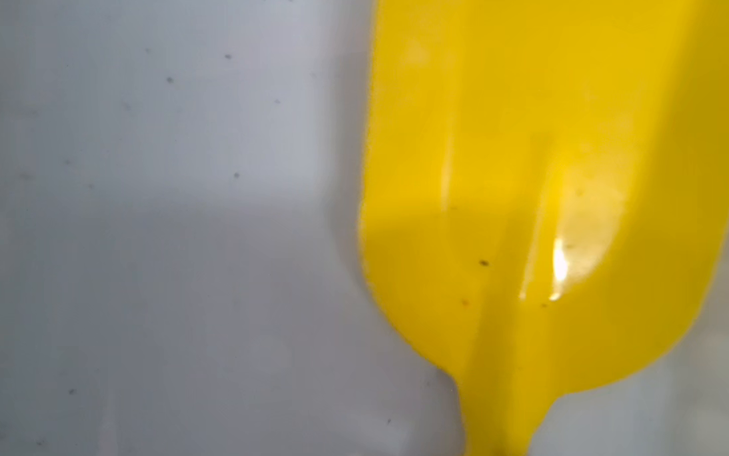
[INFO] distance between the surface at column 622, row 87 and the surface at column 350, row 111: 2.1 inches
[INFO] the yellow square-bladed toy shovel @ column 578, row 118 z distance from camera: 3.3 inches
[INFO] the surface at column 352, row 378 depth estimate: 3.8 inches
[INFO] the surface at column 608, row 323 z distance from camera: 3.4 inches
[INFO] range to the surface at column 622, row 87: 3.2 inches
